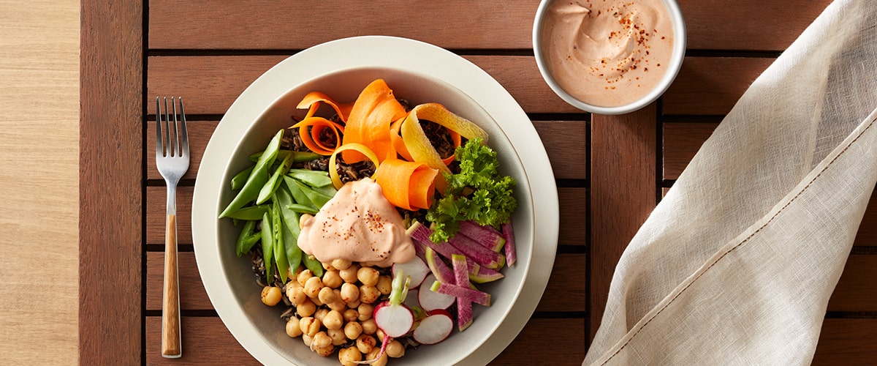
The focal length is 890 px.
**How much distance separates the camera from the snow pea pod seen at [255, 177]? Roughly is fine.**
651 millimeters

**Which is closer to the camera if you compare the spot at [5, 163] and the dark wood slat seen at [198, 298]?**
The dark wood slat seen at [198, 298]

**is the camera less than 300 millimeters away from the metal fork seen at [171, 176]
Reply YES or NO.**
NO

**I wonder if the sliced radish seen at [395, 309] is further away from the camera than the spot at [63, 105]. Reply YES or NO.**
NO

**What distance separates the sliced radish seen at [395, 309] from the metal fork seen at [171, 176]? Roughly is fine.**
206 millimeters

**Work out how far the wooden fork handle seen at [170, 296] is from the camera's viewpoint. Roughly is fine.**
684 millimeters

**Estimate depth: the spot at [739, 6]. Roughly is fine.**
697 millimeters

